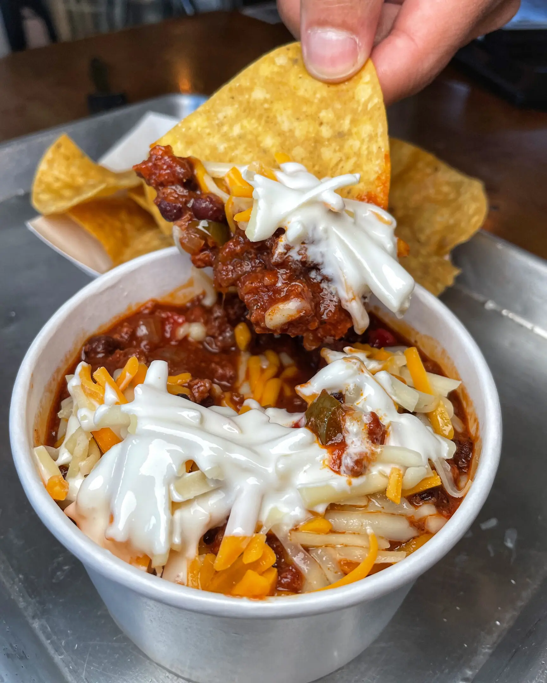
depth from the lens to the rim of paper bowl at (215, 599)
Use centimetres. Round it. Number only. 18
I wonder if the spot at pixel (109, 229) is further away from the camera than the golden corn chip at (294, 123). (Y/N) Y
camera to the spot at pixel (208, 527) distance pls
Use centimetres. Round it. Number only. 19
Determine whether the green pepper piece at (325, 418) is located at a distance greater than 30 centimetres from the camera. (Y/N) N
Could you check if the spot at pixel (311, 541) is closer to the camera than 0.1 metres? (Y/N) N
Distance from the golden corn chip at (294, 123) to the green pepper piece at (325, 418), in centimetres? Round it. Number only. 9
